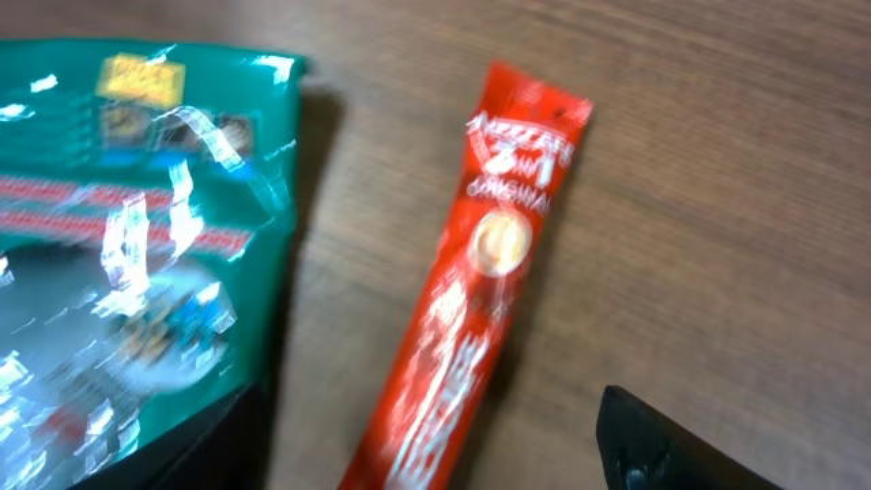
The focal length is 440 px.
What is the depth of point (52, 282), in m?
0.121
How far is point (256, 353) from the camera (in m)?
0.122
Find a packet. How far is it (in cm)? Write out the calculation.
Location: (527, 124)
Edge pixels: (427, 278), (510, 310)
Apparent span = √((510 - 427)² + (310 - 278)²) = 89 px
Actual span ≈ 2.4 cm
Depth = focal length × actual span / apparent span = 440 × 2.4 / 89 = 11.9 cm
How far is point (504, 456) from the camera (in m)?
0.120
